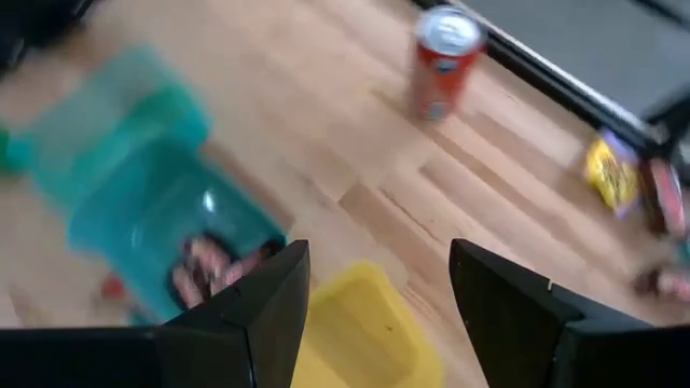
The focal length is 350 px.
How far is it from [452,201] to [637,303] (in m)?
0.218

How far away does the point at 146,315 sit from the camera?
38.2 centimetres

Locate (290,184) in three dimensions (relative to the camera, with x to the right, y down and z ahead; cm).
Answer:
(-7.3, -1.1, 41.9)

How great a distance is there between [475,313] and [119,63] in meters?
0.483

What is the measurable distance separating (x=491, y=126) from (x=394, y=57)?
0.154 m

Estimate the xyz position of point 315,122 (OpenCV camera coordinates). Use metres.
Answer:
(-0.046, -0.090, 0.440)

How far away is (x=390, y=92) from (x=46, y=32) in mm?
487

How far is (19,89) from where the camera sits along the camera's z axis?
1.552ft

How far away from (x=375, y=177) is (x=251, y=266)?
172mm

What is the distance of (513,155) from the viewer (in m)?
0.415

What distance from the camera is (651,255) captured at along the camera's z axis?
376mm

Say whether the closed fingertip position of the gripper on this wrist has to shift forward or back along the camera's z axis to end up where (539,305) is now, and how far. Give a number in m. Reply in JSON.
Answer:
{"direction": "back", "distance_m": 0.045}

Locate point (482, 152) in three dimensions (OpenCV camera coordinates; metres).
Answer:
(0.156, -0.050, 0.418)

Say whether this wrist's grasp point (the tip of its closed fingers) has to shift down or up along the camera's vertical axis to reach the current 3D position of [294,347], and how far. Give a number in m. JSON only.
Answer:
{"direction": "down", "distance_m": 0.020}

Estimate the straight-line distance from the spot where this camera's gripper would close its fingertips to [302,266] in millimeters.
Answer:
30

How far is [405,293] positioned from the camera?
14.94 inches

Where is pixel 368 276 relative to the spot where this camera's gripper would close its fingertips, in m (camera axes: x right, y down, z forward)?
(0.008, 0.072, 0.276)

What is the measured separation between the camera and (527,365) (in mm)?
67

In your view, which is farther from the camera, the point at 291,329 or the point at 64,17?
the point at 64,17

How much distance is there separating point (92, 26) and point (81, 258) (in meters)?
0.335

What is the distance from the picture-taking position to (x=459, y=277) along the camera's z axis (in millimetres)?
98

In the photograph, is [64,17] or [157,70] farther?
[64,17]

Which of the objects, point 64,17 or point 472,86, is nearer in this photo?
point 472,86

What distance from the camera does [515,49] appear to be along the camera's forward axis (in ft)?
1.439

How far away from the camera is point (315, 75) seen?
45.8 cm

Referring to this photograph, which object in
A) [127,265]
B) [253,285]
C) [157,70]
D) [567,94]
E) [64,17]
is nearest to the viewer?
[253,285]

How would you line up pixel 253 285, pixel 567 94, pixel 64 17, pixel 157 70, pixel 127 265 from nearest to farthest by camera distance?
pixel 253 285
pixel 127 265
pixel 567 94
pixel 157 70
pixel 64 17
